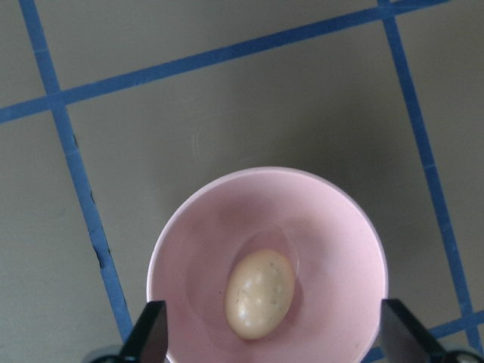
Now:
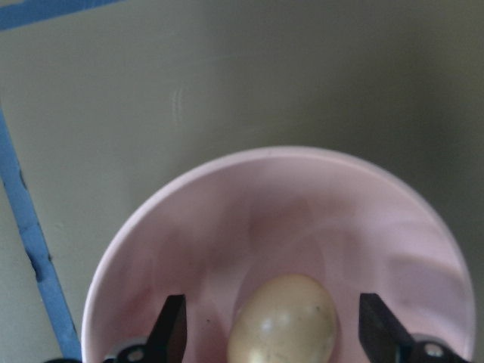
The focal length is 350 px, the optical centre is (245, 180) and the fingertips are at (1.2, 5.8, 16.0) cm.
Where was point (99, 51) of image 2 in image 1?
[144, 111]
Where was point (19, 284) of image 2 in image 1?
[87, 270]
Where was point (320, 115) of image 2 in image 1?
[291, 147]
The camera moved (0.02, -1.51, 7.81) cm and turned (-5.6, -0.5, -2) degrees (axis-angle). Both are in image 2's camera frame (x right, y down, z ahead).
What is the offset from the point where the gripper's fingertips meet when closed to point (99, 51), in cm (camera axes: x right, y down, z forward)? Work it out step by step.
Same point in image 1: (144, 111)
Lens distortion: small
With the camera's turn undone = (144, 111) rotated by (5.6, 0.5, 2) degrees = (148, 71)
Parallax in x = 148 - 99 = 49 px
Pixels from centre = 148 - 245 = -97 px
Depth = (focal length * move right - pixels from centre * move ahead) / parallax = (350 * 0.02 - (-97) * 7.81) / 49 = (7 - (-757.57)) / 49 = 764.57 / 49 = 15.6 cm
Right of the camera = (x - centre x) * depth / focal length = (99 - 245) * 15.6 / 350 = -6.5 cm
Down from the camera = (y - centre y) * depth / focal length = (51 - 180) * 15.6 / 350 = -5.7 cm
From the fingertips = (right, down, depth) - fingertips = (-6.5, -5.7, 15.6) - (1.2, 5.8, 16.0) = (-7.7, -11.5, -0.4) cm
Would the fingertips close on that exact spot? no
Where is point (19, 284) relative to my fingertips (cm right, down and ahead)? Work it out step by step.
Same point in image 1: (87, 270)
Lens distortion: small
With the camera's turn undone = (87, 270) rotated by (5.6, 0.5, 2) degrees = (91, 229)
Parallax in x = 91 - 19 = 72 px
Pixels from centre = 91 - 245 = -154 px
Depth = (focal length * move right - pixels from centre * move ahead) / parallax = (350 * 0.02 - (-154) * 7.81) / 72 = (7 - (-1202.74)) / 72 = 1209.74 / 72 = 16.8 cm
Right of the camera = (x - centre x) * depth / focal length = (19 - 245) * 16.8 / 350 = -10.8 cm
Down from the camera = (y - centre y) * depth / focal length = (284 - 180) * 16.8 / 350 = 5.0 cm
From the fingertips = (right, down, depth) - fingertips = (-10.8, 5.0, 16.8) - (1.2, 5.8, 16.0) = (-12.0, -0.8, 0.8) cm
Would the fingertips close on that exact spot? no
